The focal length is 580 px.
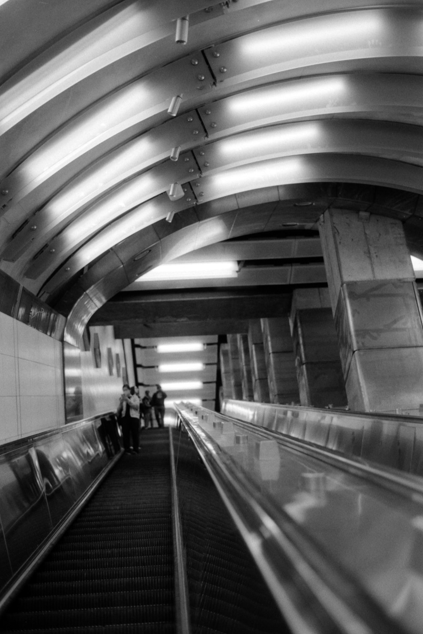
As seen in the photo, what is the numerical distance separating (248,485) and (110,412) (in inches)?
421

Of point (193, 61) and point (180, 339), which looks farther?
point (180, 339)

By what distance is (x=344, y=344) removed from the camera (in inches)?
428

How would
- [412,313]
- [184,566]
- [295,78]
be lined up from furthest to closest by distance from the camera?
[412,313]
[295,78]
[184,566]

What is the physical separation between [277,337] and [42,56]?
578 inches

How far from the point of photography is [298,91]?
25.4 ft

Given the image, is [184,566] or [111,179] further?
[111,179]

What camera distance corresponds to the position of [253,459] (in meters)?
2.60

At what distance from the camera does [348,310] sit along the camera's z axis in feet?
34.6

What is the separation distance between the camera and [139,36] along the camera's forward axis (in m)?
5.62

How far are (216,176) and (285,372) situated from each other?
10177 millimetres

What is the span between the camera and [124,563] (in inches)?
174

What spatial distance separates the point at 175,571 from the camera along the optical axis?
4.02 m

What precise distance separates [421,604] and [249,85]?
7354 mm

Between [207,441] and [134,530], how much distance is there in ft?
7.72

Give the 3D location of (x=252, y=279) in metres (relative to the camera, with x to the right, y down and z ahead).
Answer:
(1.14, -1.03, 15.95)

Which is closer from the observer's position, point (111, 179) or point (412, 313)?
point (111, 179)

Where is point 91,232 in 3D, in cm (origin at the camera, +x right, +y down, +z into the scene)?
(-196, -137, 939)

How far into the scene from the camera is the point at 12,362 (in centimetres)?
810

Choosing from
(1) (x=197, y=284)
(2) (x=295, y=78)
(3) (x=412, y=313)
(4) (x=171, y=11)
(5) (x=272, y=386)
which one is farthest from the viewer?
(5) (x=272, y=386)

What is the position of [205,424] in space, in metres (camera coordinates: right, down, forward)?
(-0.05, 0.99, 5.33)

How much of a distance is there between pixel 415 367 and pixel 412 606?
32.9ft

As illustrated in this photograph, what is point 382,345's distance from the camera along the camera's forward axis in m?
10.4
